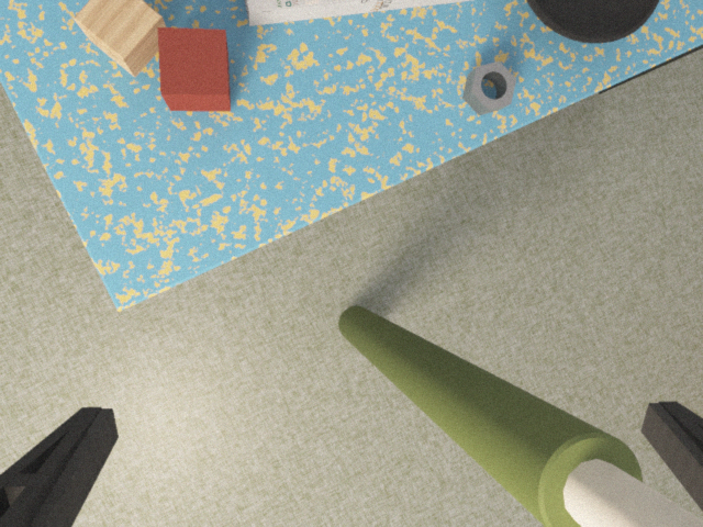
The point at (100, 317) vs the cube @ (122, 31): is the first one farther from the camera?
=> Yes.
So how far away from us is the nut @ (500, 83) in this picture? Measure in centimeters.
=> Around 40.2 cm.
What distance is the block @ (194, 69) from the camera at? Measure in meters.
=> Around 0.330 m.
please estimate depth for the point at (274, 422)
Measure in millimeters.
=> Around 1311 mm.
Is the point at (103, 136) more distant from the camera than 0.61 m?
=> No.
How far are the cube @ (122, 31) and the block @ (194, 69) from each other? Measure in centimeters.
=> Around 4.8 cm.
